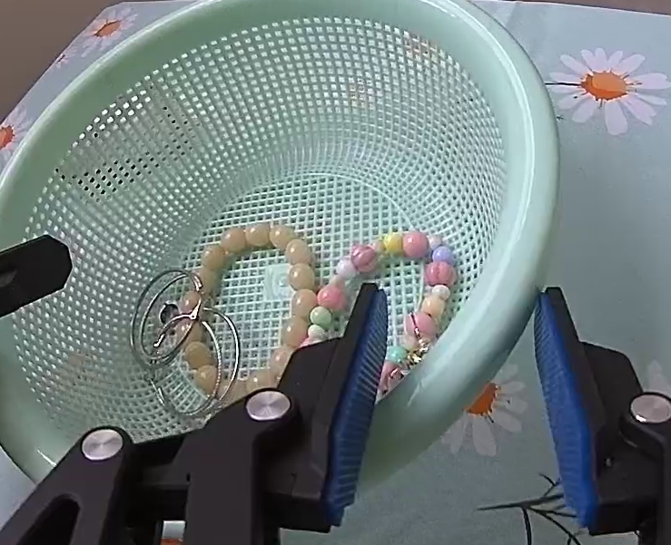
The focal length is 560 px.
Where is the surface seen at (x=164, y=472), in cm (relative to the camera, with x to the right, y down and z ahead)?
(-2.7, 3.1, 7.9)

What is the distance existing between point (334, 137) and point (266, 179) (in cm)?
3.9

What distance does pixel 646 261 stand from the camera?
0.616ft

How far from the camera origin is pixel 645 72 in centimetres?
23.4

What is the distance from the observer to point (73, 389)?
0.19 metres

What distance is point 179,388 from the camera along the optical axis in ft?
0.70

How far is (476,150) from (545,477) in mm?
114

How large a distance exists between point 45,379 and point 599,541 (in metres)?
0.19

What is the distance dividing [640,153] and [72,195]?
0.820ft

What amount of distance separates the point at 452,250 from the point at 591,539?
113 mm

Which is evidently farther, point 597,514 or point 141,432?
point 141,432

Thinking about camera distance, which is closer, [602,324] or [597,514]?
[597,514]

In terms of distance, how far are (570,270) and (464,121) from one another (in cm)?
7.0

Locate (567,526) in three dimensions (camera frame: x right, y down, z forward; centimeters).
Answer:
(6.7, 8.4, 15.3)

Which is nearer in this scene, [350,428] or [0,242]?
[350,428]

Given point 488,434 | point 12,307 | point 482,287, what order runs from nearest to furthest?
point 482,287 → point 12,307 → point 488,434

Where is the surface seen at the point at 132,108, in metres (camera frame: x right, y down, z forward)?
(-0.094, -0.069, 0.232)

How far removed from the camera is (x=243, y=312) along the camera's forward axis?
0.22 meters

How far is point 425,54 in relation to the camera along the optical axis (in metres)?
0.19

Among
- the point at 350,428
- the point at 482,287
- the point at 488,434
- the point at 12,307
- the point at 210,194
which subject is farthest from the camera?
the point at 210,194

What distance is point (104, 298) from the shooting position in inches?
8.98

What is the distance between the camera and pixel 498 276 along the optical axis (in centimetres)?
11.7

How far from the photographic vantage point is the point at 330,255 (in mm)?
225
